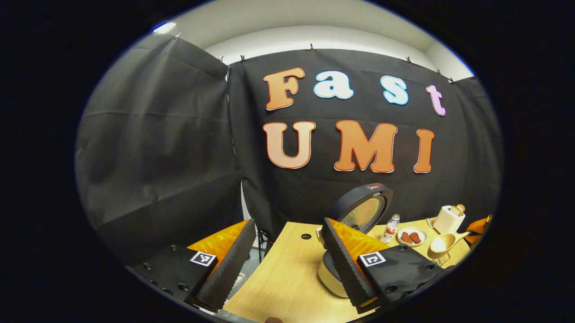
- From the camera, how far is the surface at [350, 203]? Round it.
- approx. 29 cm
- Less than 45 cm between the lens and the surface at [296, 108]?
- nope
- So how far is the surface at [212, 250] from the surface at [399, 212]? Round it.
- approx. 103 cm
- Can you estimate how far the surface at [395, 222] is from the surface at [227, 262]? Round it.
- approx. 72 cm
